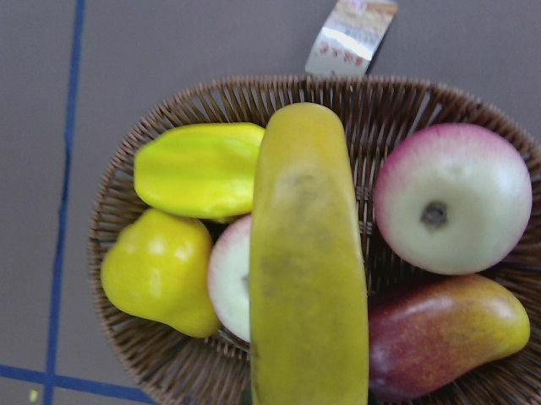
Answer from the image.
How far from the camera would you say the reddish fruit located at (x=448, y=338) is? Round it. 21cm
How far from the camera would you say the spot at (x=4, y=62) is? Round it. 36cm
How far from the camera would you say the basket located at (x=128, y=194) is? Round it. 29cm
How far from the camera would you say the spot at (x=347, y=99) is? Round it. 25cm
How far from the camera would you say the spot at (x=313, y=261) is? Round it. 11cm
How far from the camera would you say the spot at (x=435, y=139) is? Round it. 20cm
